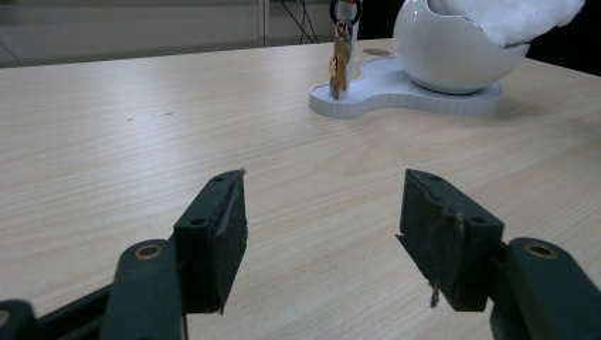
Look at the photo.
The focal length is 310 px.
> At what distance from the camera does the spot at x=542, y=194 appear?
0.215 meters
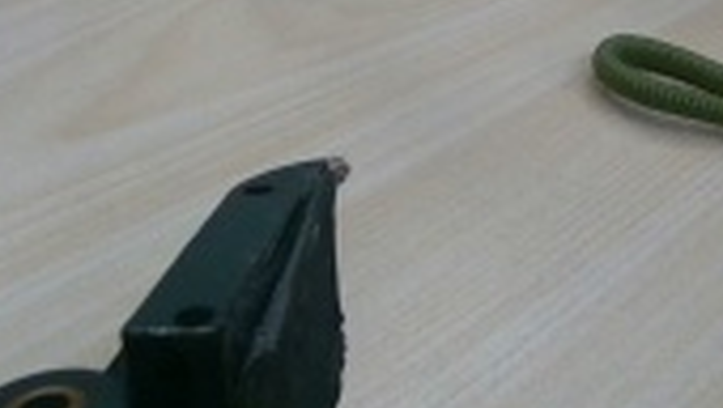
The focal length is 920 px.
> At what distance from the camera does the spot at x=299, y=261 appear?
0.088 meters
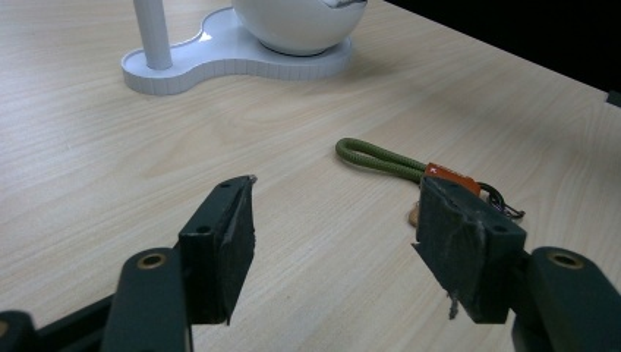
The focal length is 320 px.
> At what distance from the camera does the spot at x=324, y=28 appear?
0.277 meters
